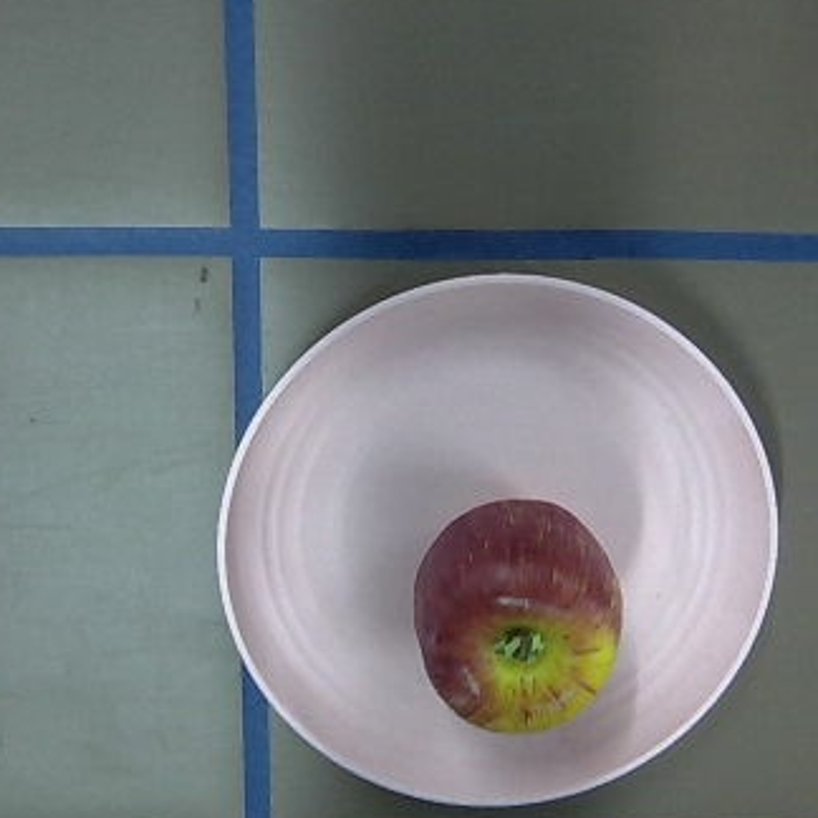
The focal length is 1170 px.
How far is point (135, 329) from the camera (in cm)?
41.7
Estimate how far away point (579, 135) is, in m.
0.405
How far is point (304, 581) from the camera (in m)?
0.436
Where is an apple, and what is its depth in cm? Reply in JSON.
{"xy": [518, 592], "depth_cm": 37.2}
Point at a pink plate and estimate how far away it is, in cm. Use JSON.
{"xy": [473, 390], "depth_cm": 42.3}
